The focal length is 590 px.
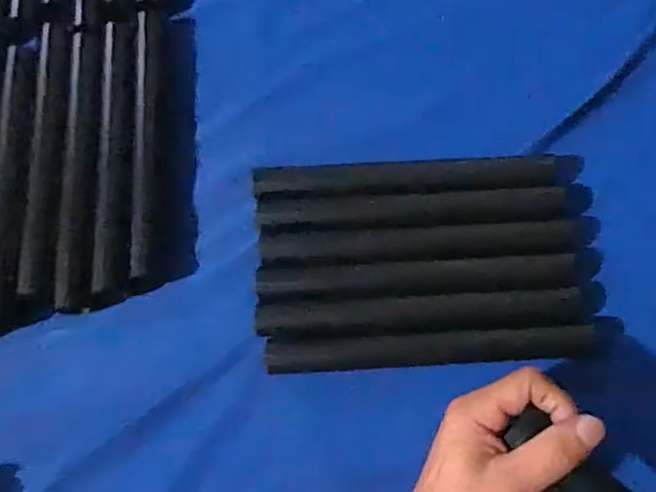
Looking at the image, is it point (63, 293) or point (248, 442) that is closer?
point (248, 442)

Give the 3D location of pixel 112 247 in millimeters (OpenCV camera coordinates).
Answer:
(-147, 3, 461)

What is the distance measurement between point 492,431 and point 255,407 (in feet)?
0.564

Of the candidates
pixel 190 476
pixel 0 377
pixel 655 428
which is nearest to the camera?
pixel 655 428

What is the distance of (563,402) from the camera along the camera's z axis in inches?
12.16

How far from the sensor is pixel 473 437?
307 mm

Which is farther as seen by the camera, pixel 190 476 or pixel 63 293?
pixel 63 293

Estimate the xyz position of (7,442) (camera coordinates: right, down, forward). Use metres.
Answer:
(-0.204, 0.132, 0.434)

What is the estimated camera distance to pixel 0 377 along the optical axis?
454 millimetres

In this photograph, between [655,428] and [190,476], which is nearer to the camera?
[655,428]

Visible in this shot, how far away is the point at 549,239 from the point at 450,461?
0.572 ft

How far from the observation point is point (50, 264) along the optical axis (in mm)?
467

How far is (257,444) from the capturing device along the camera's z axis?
0.410 meters

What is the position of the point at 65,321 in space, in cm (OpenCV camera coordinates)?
(-17.6, 5.5, 45.7)

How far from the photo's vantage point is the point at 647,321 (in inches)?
15.29

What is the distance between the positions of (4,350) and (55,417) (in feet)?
0.211

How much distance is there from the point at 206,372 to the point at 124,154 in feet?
0.593

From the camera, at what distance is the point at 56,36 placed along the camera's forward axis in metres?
0.532

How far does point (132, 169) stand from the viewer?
0.483 metres

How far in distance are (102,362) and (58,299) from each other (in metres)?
0.057

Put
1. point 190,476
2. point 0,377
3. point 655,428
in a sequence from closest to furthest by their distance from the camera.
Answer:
point 655,428 < point 190,476 < point 0,377

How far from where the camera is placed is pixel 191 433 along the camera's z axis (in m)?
0.415

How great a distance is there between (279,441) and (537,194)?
25.0cm
